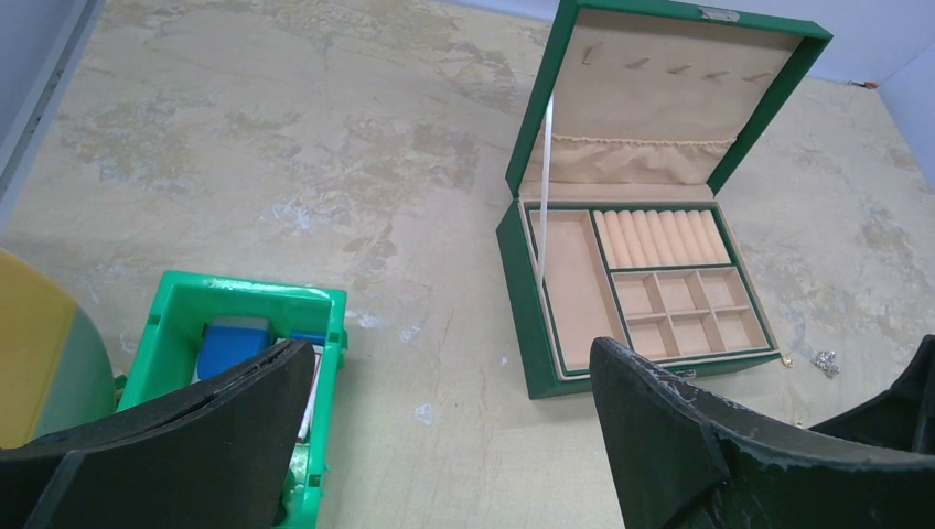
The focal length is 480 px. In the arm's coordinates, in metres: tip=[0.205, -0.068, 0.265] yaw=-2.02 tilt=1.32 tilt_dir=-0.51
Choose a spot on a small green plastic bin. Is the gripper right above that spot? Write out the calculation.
Small green plastic bin: pixel (196, 297)
Where the gripper would land: (388, 450)
Offset right in the picture ≈ -0.142 m
Offset up in the picture ≈ 0.086 m
Picture right, in the arm's axes = (cos(yaw), sin(yaw)) = (cos(-2.02), sin(-2.02)) = (-0.434, -0.901)
Picture up, in the arm's axes = (-sin(yaw), cos(yaw)) = (0.901, -0.434)
Move = offset right * picture right + offset up * picture up = -0.142 * (-0.434, -0.901) + 0.086 * (0.901, -0.434) = (0.139, 0.091) m
Goal = tip + move = (0.205, -0.068) + (0.139, 0.091) = (0.344, 0.023) m
Length of the move = sqrt(0.139^2 + 0.091^2) = 0.166 m
Lined up (within 0.02 m)? 0.166 >= 0.02, so no
